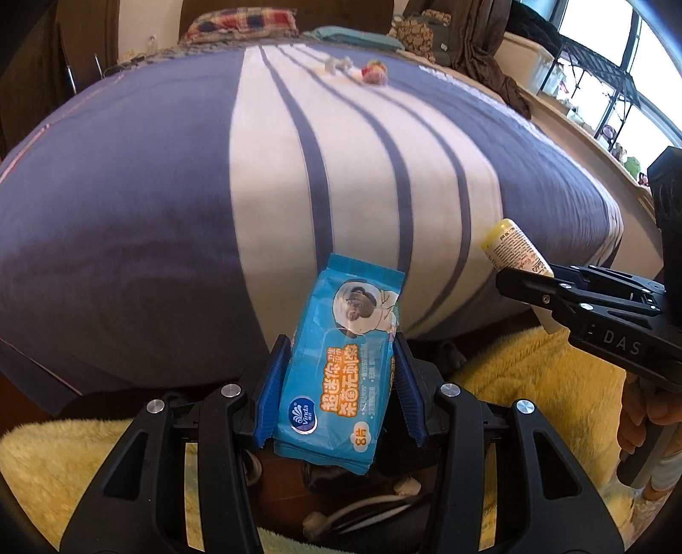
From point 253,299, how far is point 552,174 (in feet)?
1.186

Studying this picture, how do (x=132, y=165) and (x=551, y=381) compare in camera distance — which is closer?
(x=132, y=165)

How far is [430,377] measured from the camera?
84mm

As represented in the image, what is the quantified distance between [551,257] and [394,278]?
248 millimetres

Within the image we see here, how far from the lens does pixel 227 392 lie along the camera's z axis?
0.237 feet

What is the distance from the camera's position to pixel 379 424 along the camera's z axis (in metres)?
0.087

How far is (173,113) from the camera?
0.159 m

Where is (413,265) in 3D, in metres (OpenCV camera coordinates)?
(0.049, -0.006, 0.177)

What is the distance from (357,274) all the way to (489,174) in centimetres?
15.0

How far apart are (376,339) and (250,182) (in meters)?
0.101

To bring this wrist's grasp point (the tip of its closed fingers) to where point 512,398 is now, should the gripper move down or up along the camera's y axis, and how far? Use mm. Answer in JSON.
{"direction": "down", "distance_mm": 143}

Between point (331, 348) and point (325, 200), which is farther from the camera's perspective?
point (325, 200)

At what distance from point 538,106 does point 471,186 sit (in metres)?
1.271

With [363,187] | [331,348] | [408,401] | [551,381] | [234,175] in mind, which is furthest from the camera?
[551,381]

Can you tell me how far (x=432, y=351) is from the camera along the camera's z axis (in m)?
0.590

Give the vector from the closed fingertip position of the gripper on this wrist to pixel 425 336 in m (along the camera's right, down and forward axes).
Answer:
(0.112, 0.048, 0.206)

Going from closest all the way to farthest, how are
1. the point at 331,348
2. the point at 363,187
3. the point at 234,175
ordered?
the point at 331,348, the point at 234,175, the point at 363,187

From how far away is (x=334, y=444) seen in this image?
8.1 centimetres

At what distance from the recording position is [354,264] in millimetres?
128

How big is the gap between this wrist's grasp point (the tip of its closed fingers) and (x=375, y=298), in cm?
3.0

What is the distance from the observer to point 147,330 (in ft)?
0.454

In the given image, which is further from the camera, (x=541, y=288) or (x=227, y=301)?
(x=227, y=301)

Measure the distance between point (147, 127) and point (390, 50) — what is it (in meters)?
1.687

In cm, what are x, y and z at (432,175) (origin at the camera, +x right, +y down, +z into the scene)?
(6.0, -6.6, 16.1)

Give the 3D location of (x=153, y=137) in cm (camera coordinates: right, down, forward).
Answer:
(-13.6, -9.9, 13.3)

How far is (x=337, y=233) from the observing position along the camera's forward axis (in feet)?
0.490

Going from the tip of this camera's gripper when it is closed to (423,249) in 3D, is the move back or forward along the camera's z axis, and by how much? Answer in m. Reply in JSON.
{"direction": "forward", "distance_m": 0.042}
